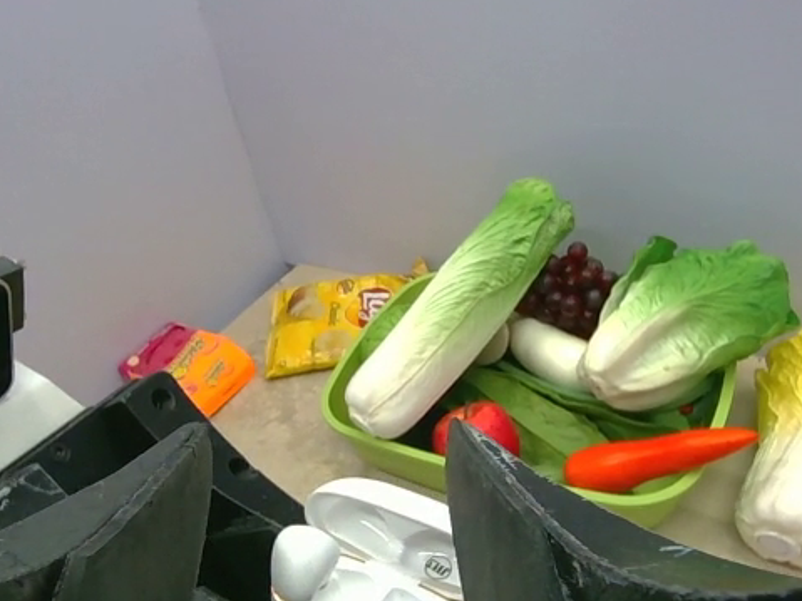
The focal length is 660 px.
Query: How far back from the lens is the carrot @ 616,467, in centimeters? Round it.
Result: 51 centimetres.
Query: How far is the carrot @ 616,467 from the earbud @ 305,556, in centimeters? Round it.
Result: 42 centimetres.
